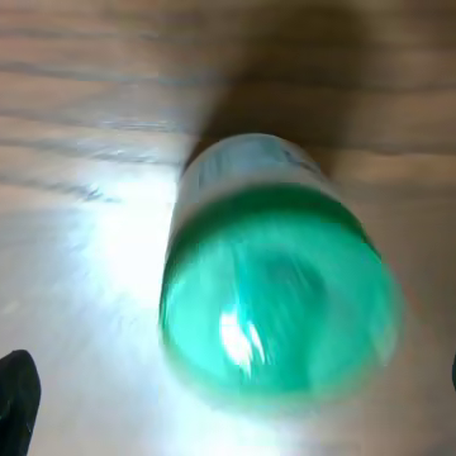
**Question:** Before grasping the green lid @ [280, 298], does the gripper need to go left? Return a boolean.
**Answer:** False

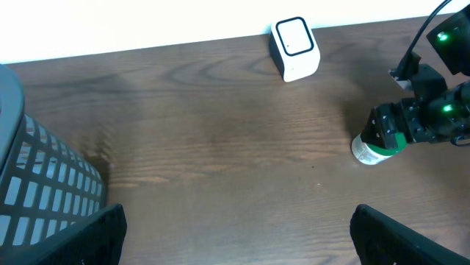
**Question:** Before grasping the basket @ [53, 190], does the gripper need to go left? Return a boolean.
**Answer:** True

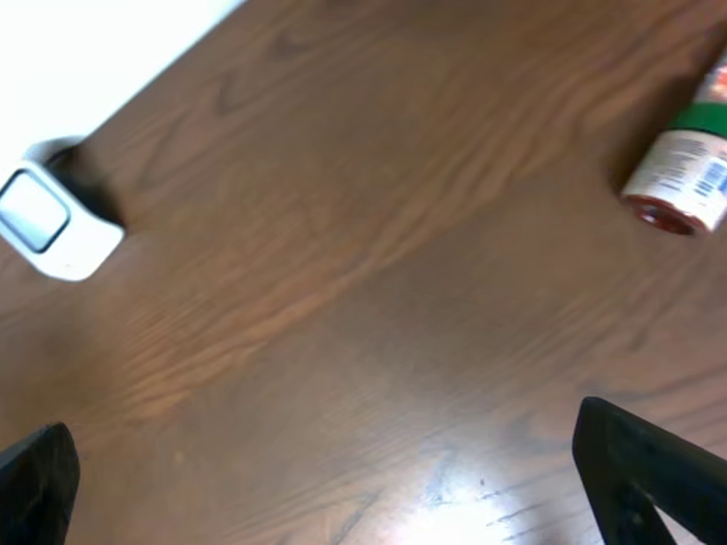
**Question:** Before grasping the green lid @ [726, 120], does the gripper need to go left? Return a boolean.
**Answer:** False

